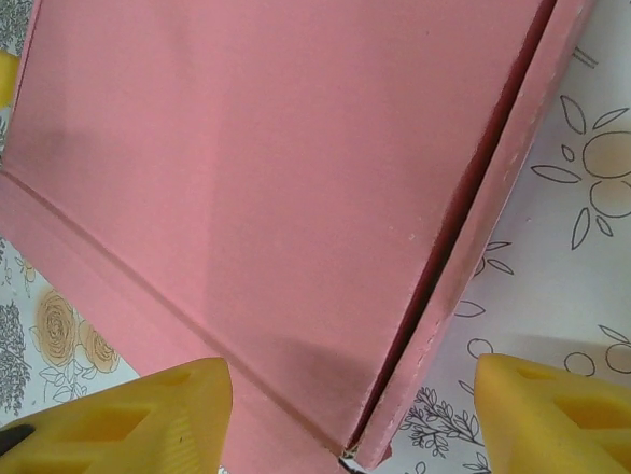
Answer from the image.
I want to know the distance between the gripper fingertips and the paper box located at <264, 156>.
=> The distance separating the paper box located at <264, 156> from the fingertips is 66 mm.
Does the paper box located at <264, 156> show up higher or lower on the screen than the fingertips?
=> The paper box located at <264, 156> is higher in the image.
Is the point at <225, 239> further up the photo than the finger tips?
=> Yes.
